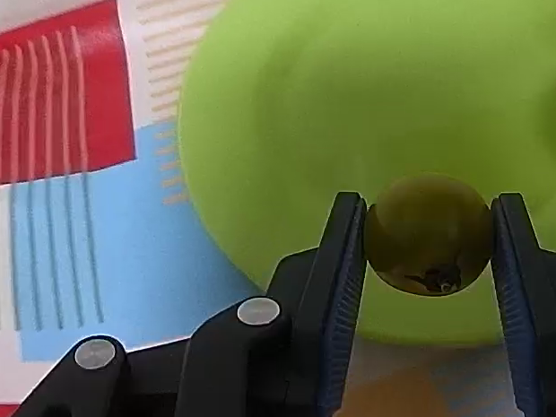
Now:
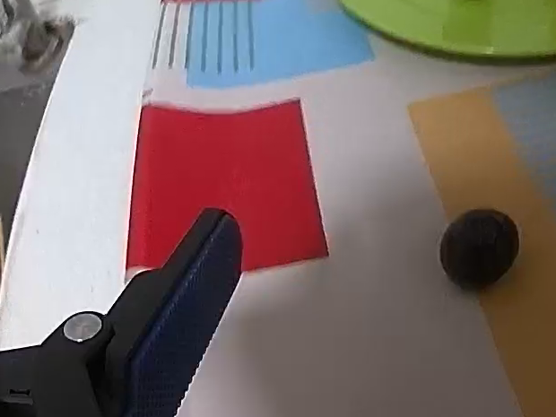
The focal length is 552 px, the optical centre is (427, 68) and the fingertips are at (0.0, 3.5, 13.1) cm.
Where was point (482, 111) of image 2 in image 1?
[419, 413]
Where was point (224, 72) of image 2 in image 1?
[66, 329]
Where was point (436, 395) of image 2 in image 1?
out of view
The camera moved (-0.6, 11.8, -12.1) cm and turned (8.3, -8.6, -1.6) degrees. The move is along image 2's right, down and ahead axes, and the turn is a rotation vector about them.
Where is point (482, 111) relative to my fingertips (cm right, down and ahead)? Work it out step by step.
In image 1: (419, 413)
Lens distortion: too large to triangulate
Depth by eye: about 26.2 cm
Right of the camera = (x - centre x) * depth / focal length = (482 - 427) * 26.2 / 552 = 2.6 cm
Down from the camera = (y - centre y) * depth / focal length = (111 - 68) * 26.2 / 552 = 2.0 cm
Offset = (right, down, depth) - fingertips = (2.6, 2.0, 26.2) - (0.0, 3.5, 13.1) = (2.6, -1.5, 13.1) cm
Between the fingers? no
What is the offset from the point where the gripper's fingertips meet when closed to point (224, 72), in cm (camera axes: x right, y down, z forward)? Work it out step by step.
In image 1: (66, 329)
Lens distortion: too large to triangulate
Depth by eye: about 28.7 cm
Right of the camera: about -11.1 cm
Down from the camera: about 0.2 cm
Offset = (right, down, depth) - fingertips = (-11.1, 0.2, 28.7) - (0.0, 3.5, 13.1) = (-11.1, -3.3, 15.6) cm
Between the fingers? no
